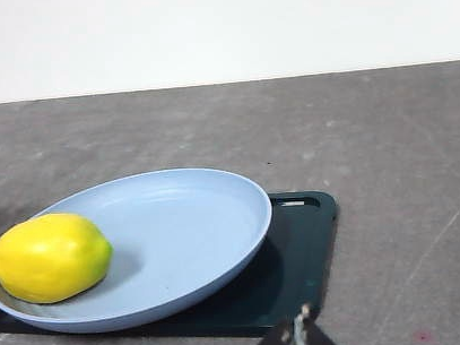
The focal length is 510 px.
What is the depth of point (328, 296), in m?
0.328
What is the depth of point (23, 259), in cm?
31.6
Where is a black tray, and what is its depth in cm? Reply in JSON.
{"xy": [284, 277], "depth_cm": 34.1}
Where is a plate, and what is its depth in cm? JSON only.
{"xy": [184, 230], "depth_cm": 40.0}
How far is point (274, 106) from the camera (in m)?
0.652
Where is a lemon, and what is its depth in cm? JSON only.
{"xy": [53, 256], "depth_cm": 31.8}
